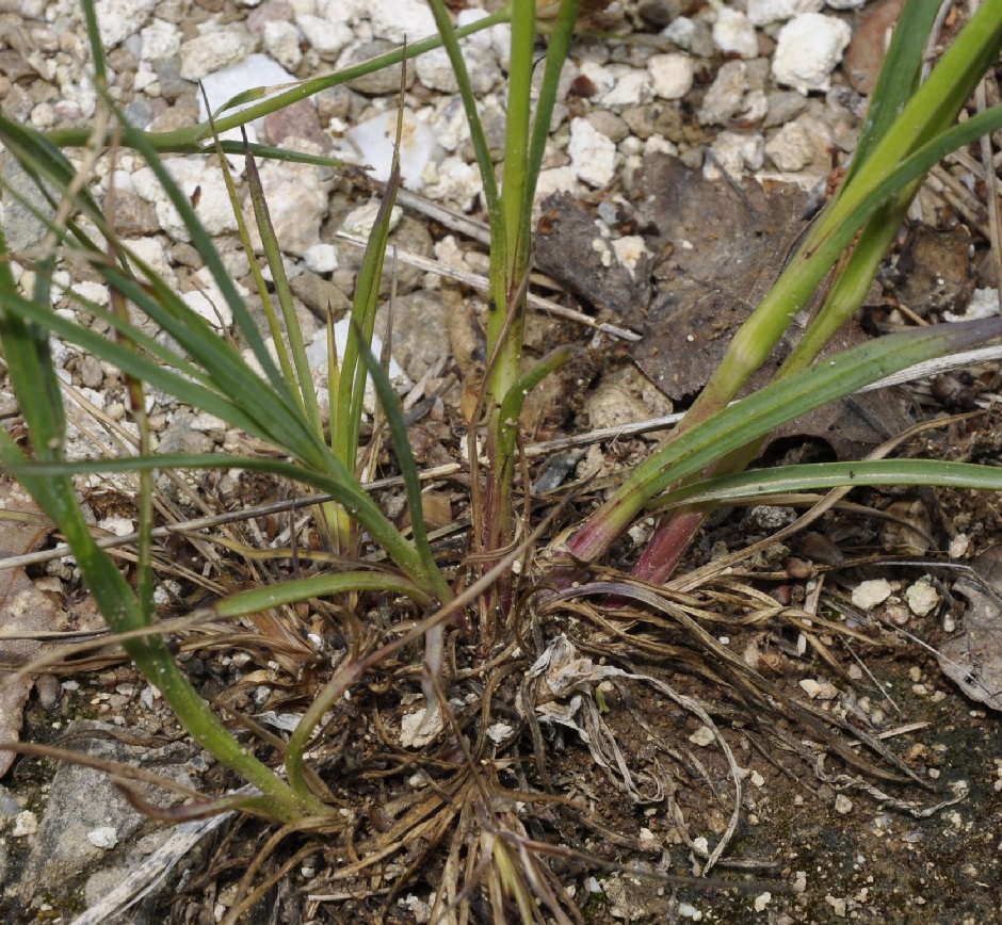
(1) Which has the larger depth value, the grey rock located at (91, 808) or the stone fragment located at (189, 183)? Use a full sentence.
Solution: Depth comparison of the grey rock located at (91, 808) and the stone fragment located at (189, 183): the farther is the stone fragment.
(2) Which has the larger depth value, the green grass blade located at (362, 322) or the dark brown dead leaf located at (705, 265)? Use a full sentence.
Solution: Depth comparison of the green grass blade located at (362, 322) and the dark brown dead leaf located at (705, 265): the farther is the dark brown dead leaf.
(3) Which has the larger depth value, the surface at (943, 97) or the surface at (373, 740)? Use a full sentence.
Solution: Depth comparison of the surface at (943, 97) and the surface at (373, 740): the farther is the surface at (373, 740).
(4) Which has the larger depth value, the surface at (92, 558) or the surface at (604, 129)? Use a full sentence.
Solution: Depth comparison of the surface at (92, 558) and the surface at (604, 129): the farther is the surface at (604, 129).
